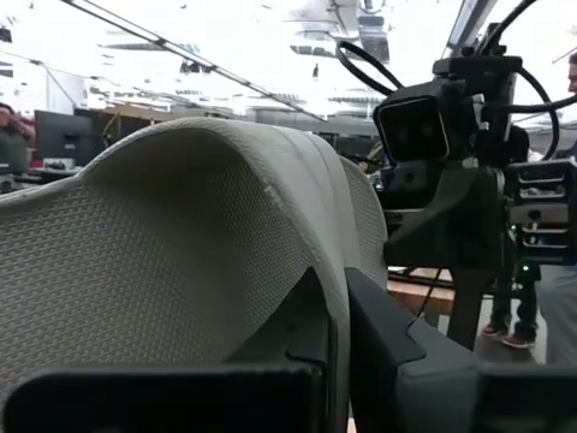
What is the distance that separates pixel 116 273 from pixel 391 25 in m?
5.36

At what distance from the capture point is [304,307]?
7.8 cm

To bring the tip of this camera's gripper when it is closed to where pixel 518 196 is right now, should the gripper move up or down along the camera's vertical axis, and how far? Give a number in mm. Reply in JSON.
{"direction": "up", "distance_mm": 34}

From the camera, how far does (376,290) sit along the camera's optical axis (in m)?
0.09

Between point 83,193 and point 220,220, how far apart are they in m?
0.04

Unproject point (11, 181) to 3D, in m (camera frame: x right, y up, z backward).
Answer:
(-2.467, 0.315, -3.543)

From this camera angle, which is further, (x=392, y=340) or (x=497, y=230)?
(x=497, y=230)

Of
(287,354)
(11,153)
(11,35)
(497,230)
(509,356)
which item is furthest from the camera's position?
(11,35)

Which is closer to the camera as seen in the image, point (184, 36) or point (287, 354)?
point (287, 354)

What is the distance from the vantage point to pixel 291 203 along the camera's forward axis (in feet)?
0.27

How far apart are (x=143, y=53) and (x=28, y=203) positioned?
616.3cm

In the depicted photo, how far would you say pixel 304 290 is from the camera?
87 millimetres

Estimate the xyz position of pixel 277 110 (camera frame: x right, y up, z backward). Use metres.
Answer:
(-0.174, 1.662, -6.119)

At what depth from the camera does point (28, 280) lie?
11.0cm

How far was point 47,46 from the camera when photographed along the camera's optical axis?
4888 millimetres

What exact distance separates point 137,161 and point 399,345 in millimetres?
87

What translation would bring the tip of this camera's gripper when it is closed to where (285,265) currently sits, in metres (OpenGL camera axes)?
(-0.016, 0.003, -0.026)

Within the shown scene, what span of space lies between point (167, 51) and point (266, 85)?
141.0 centimetres

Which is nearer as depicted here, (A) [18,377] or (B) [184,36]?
(A) [18,377]

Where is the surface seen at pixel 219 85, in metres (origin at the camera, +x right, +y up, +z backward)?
(-1.031, 1.953, -5.889)

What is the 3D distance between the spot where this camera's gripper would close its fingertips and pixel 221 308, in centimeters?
4.6

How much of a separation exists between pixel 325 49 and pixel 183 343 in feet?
18.66

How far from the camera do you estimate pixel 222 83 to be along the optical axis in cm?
587.6

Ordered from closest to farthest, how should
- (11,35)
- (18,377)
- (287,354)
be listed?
(287,354) < (18,377) < (11,35)

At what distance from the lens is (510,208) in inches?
10.46

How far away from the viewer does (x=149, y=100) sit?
5.87 metres

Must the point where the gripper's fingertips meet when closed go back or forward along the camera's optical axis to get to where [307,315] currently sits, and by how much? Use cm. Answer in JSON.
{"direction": "back", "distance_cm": 3.5}
